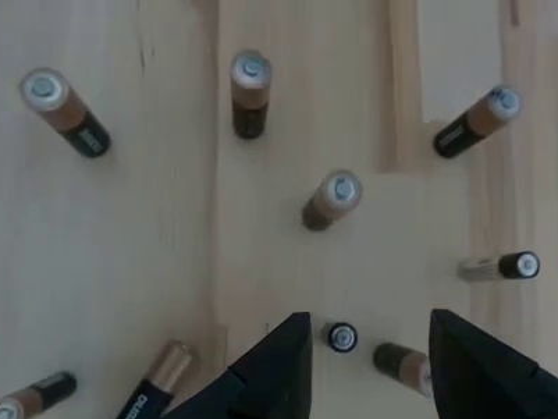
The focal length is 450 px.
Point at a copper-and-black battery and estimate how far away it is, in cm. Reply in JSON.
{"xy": [53, 99], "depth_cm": 13.5}
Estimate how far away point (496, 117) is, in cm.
16.5
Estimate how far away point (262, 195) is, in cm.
19.3
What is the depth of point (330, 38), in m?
0.205
